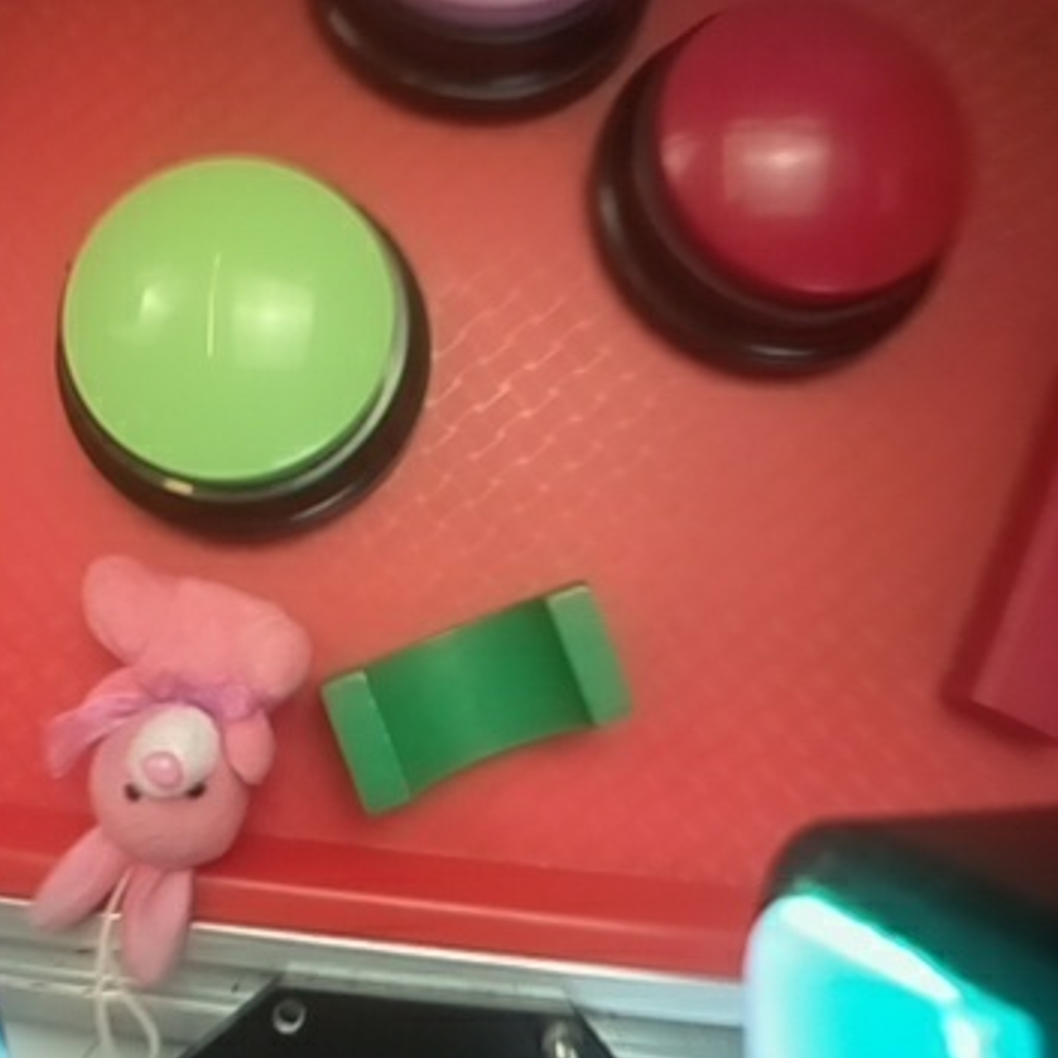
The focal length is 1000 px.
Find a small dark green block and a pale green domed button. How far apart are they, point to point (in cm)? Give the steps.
Small dark green block: pixel (476, 692), depth: about 21.7 cm
Pale green domed button: pixel (235, 341), depth: about 20.3 cm
Difference across the image: about 8.9 cm
Depth difference = 21.7 - 20.3 = 1.4 cm
Straight-line distance = sqrt(difference across the image^2 + depth difference^2) = sqrt(8.9^2 + 1.4^2) = 9.0 cm
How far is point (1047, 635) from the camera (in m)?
0.22
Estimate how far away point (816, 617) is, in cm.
23.2
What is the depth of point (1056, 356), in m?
0.24
